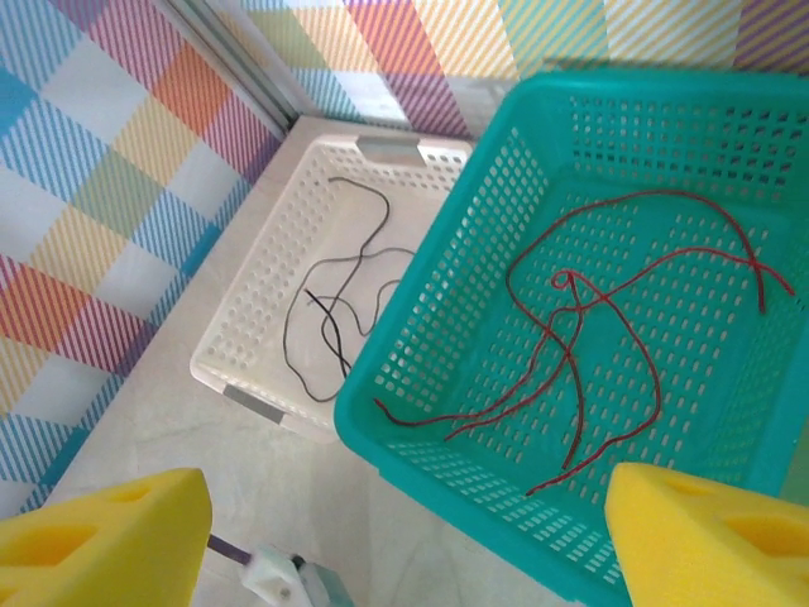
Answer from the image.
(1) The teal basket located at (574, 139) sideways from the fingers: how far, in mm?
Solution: 157 right
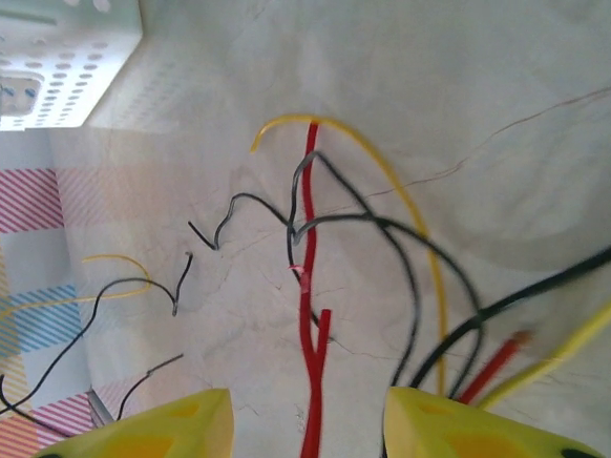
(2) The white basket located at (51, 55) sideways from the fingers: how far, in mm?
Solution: 143 left
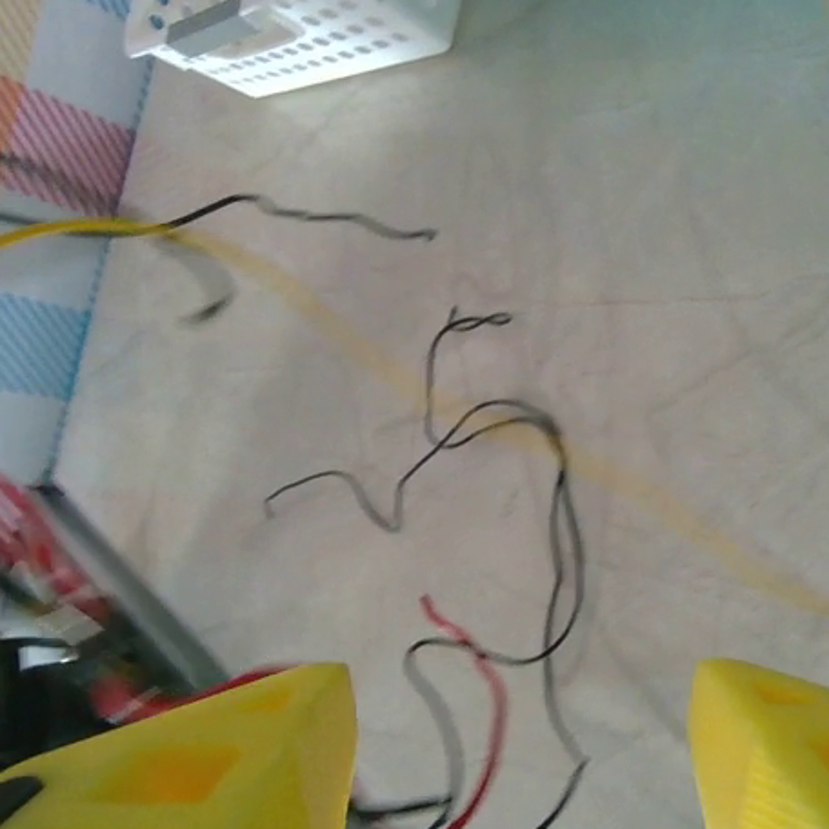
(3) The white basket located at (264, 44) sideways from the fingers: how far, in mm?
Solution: 129 left
